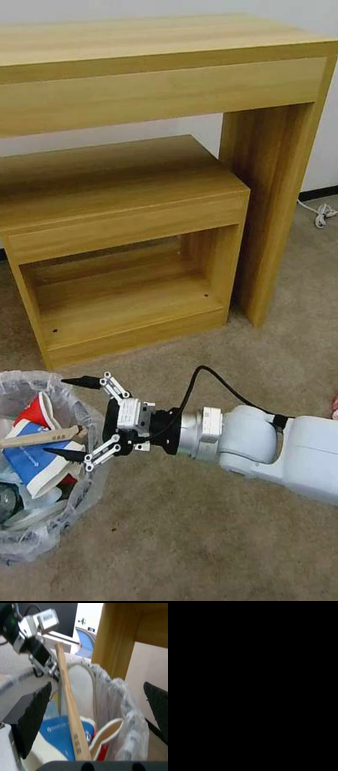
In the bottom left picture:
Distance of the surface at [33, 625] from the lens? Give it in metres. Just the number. 0.217
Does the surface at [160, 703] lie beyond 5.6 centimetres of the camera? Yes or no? Yes.
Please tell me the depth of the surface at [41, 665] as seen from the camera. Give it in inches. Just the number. 8.5
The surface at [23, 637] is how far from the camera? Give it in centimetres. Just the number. 20.3
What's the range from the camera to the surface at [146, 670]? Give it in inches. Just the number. 45.0
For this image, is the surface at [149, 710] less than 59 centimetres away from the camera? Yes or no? No.
